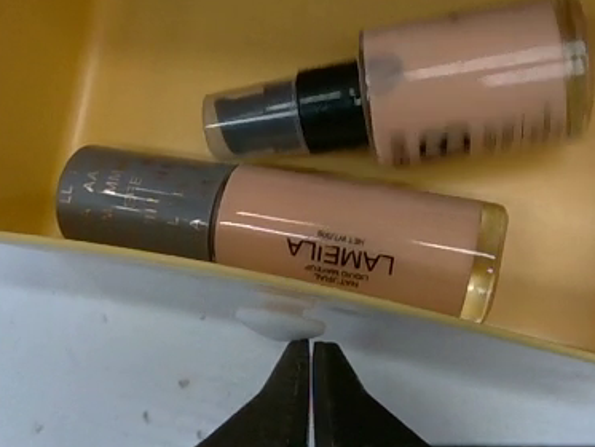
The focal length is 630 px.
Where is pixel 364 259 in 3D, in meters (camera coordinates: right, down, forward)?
(0.016, 0.009, 0.151)

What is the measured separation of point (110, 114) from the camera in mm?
212

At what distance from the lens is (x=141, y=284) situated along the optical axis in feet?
0.648

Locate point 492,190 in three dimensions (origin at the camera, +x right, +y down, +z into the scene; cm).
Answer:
(5.7, -0.9, 18.1)

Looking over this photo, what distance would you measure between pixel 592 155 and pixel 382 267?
0.076 meters

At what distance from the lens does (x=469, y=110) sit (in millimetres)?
155

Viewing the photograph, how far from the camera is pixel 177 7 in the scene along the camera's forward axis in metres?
0.215

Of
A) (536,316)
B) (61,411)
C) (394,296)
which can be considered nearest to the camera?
(394,296)

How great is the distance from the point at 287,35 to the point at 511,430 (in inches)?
5.39

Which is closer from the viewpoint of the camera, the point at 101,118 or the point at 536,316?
the point at 536,316

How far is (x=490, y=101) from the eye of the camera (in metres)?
0.153

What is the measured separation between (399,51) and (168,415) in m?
0.123

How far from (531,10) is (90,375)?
0.162 meters

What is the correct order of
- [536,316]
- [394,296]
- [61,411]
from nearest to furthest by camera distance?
[394,296], [536,316], [61,411]

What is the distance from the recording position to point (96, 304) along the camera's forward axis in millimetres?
199

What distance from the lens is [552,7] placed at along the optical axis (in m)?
0.152

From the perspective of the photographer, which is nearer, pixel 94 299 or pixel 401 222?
pixel 401 222

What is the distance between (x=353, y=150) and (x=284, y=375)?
0.292ft

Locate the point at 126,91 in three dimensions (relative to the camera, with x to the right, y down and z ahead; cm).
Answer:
(-5.6, -4.3, 21.3)

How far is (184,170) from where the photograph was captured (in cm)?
17.3

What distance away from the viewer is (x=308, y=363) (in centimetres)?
13.1

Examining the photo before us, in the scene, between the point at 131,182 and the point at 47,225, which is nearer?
the point at 131,182

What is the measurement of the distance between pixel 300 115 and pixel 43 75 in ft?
0.278
